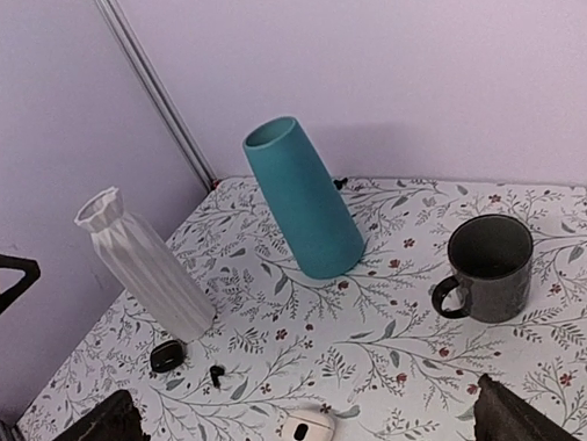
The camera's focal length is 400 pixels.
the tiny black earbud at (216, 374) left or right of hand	left
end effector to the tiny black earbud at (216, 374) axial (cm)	28
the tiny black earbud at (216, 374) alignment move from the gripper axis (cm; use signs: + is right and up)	[-11, -31]
